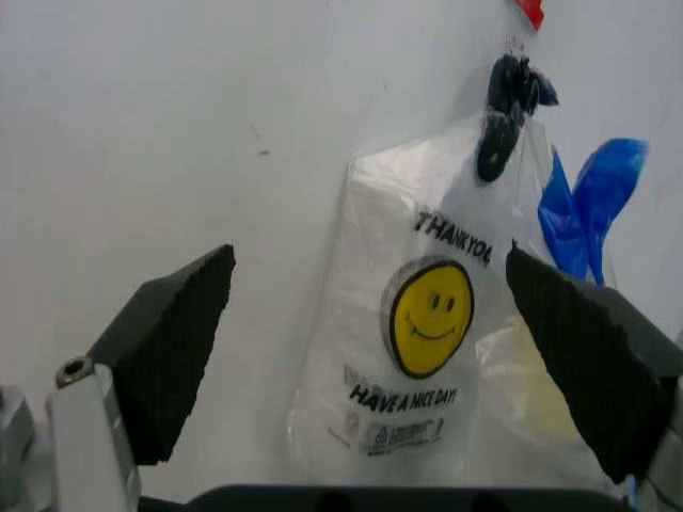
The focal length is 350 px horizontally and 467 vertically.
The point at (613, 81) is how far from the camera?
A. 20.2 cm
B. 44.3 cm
B. 44.3 cm
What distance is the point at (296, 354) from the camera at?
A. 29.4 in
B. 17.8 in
B. 17.8 in
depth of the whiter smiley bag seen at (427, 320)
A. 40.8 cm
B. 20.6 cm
A. 40.8 cm
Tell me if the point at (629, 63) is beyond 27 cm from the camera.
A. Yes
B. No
A. Yes
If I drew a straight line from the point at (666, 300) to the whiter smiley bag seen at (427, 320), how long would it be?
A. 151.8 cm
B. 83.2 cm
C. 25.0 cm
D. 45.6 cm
D. 45.6 cm
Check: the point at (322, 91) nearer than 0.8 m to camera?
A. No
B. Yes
B. Yes
